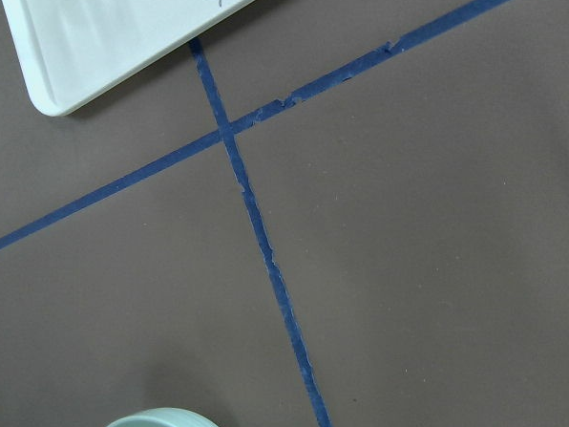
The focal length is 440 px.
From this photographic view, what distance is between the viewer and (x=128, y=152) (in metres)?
0.37

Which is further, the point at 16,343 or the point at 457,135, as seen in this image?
the point at 16,343

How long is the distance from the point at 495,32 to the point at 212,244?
0.24 m

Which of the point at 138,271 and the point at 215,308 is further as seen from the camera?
the point at 138,271

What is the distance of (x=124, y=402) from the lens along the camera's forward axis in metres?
0.39

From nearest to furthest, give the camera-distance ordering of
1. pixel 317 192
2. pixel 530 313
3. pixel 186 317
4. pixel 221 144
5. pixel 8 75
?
pixel 530 313 < pixel 317 192 < pixel 221 144 < pixel 186 317 < pixel 8 75

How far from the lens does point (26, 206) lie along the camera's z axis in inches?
16.66

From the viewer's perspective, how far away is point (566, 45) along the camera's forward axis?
25.2 centimetres

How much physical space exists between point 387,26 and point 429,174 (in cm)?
10.1

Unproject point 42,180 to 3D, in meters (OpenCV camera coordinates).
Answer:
(-0.228, -0.032, 0.413)

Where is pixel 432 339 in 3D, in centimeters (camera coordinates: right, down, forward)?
(9.6, 8.2, 28.9)

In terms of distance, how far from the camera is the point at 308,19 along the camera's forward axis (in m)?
0.31

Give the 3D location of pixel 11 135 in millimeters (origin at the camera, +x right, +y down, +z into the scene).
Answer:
(-265, -76, 425)

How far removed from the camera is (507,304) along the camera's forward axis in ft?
0.89

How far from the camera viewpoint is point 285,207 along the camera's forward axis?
32.2 cm

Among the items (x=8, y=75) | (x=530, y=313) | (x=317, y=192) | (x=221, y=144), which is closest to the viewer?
(x=530, y=313)

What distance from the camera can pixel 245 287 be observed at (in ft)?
1.11

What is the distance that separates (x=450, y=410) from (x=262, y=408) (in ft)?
0.45

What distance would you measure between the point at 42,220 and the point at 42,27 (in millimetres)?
178

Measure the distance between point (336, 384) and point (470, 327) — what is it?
0.329 feet

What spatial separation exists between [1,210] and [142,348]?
0.682 feet

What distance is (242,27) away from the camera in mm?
326

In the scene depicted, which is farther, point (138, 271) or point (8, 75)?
point (8, 75)
